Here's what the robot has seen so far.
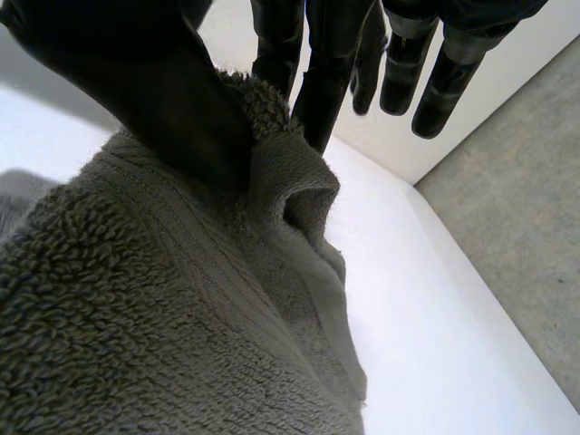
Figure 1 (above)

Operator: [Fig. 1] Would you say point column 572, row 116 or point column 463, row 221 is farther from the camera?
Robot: point column 463, row 221
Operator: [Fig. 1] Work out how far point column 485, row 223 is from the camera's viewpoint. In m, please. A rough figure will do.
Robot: ~0.65 m
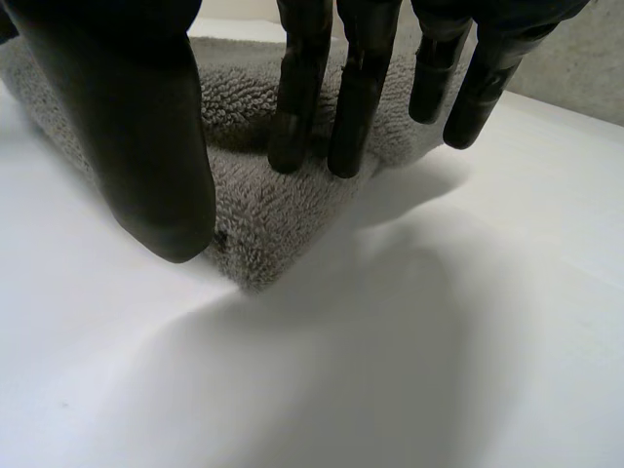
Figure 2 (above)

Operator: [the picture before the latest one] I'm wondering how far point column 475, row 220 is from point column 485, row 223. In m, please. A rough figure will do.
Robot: ~0.02 m
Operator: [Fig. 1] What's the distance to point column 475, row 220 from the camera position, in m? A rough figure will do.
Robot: ~0.67 m
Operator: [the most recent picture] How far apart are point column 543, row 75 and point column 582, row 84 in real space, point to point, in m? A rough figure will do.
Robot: ~0.06 m
